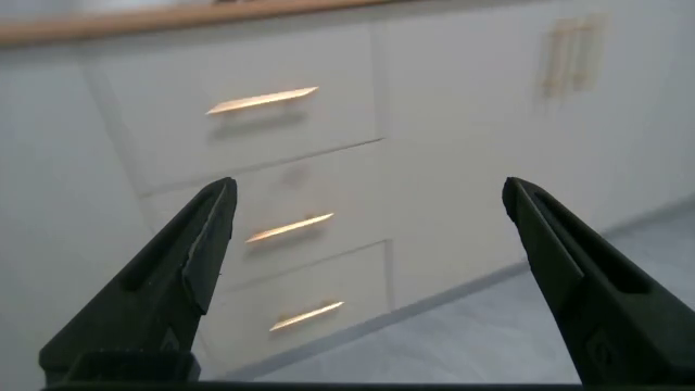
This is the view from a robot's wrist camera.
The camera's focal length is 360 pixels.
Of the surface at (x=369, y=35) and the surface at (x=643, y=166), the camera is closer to the surface at (x=369, y=35).
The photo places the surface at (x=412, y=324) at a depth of 97.8 centimetres.
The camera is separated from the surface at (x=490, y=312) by 101.8 centimetres.
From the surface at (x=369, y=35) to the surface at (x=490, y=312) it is 82.7 centimetres.
